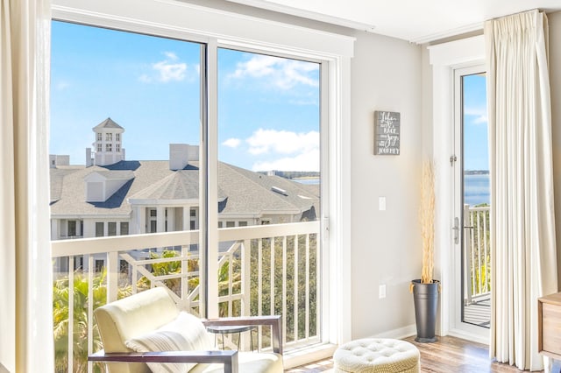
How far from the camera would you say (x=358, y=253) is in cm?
414

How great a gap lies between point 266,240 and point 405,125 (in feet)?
5.40

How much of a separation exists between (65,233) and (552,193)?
10.2 ft

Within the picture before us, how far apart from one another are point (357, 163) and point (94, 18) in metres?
2.18

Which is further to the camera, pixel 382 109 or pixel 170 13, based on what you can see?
pixel 382 109

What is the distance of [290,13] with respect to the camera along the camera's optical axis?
3631 millimetres

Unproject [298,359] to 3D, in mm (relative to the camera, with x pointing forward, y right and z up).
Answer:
(3779, 131, -1260)

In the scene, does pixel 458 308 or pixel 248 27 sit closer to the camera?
pixel 248 27

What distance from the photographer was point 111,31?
3.04m

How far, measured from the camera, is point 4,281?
238cm

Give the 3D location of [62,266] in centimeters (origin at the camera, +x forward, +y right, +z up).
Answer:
(289, -121, -45)

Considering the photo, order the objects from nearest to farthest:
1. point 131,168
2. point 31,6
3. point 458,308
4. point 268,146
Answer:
point 31,6 → point 131,168 → point 268,146 → point 458,308

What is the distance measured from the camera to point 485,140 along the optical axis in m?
4.26

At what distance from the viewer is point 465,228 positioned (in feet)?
14.5

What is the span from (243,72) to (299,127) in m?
0.61

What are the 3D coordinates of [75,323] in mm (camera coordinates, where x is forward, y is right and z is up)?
(2967, -1169, -784)

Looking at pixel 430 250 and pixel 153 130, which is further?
pixel 430 250

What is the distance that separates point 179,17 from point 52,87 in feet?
2.83

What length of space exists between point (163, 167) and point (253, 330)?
1348 millimetres

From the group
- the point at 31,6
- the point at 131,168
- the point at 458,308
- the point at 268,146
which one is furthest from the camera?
the point at 458,308

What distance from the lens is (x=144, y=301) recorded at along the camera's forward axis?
272 cm

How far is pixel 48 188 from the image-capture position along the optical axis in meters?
2.61

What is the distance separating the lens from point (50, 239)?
2666 millimetres
